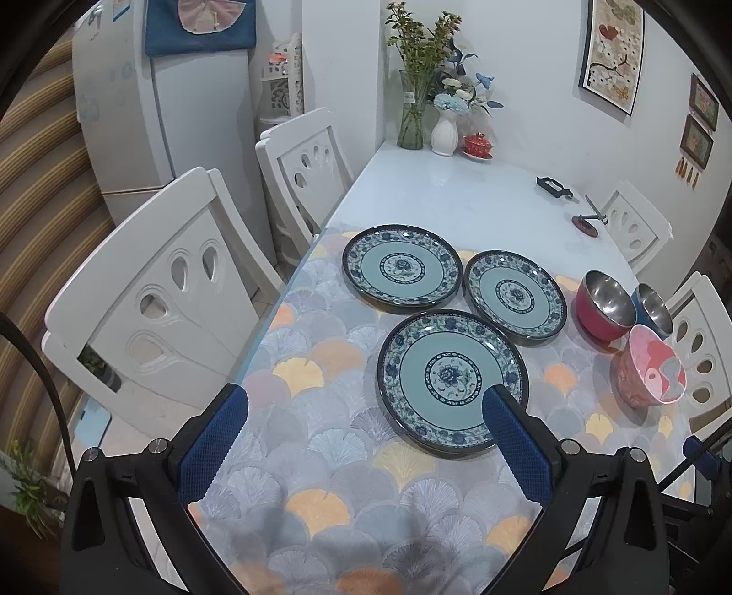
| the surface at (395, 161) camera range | 75.5 centimeters. |
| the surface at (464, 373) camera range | 29.9 centimeters. |
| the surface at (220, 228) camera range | 40.7 centimeters. |
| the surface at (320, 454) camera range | 23.9 centimeters. |
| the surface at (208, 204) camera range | 37.0 centimeters. |
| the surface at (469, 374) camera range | 29.8 centimeters. |
